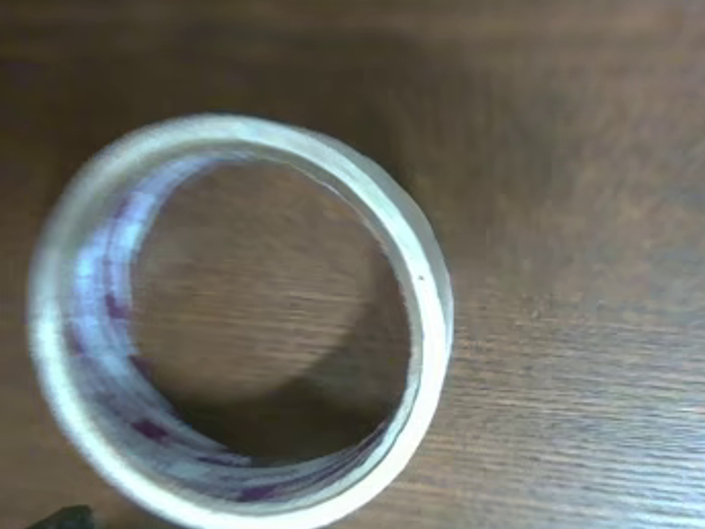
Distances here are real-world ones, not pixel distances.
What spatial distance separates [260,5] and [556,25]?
0.066 m

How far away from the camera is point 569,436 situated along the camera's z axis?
153 millimetres

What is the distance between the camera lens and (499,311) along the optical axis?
0.501 feet

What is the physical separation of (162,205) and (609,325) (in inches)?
4.36

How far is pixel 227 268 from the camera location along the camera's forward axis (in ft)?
0.546

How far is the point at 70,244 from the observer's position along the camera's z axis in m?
0.158

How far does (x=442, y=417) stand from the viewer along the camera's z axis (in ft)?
0.523

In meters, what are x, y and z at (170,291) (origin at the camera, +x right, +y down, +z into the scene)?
(-0.045, 0.007, 0.171)

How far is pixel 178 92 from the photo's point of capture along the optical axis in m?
0.163

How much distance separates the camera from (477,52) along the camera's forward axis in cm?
14.6

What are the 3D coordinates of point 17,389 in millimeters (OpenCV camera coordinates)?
(-89, 34, 184)

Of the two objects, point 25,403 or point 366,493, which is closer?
point 366,493

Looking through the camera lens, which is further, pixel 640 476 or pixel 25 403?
pixel 25 403

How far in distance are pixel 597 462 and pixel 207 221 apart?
11.1cm

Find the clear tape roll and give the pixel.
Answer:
(242, 321)

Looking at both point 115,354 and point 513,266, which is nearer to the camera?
point 513,266

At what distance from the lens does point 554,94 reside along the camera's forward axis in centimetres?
14.4

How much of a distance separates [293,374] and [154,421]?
37 millimetres
